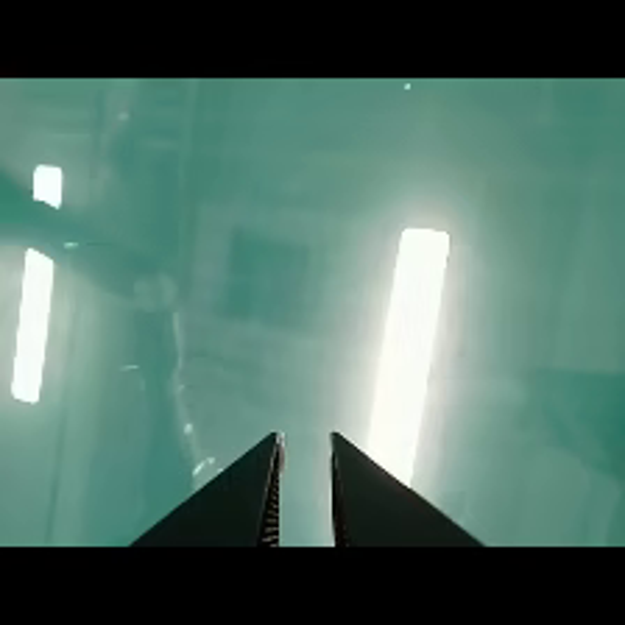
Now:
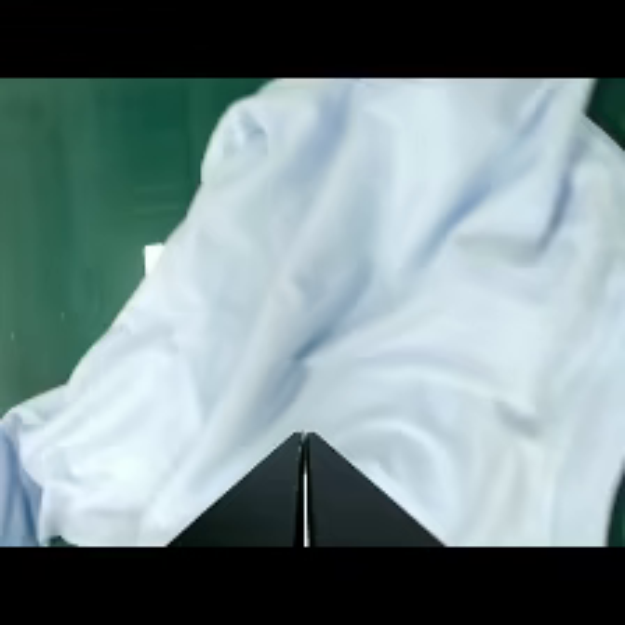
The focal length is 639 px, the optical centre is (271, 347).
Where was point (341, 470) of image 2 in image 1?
on the gripper
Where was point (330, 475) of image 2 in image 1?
on the gripper
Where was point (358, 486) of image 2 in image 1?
on the gripper
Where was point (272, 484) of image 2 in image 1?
on the gripper
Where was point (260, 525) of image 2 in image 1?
on the gripper
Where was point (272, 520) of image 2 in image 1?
on the gripper
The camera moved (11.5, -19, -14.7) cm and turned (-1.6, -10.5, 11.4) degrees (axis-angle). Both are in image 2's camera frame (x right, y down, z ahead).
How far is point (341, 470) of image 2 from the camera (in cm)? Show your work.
In image 1: it moves with the camera, so can't triangulate
Depth by eye ≈ 13.9 cm
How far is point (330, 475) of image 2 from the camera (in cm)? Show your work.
In image 1: it moves with the camera, so can't triangulate
Depth by eye ≈ 13.6 cm
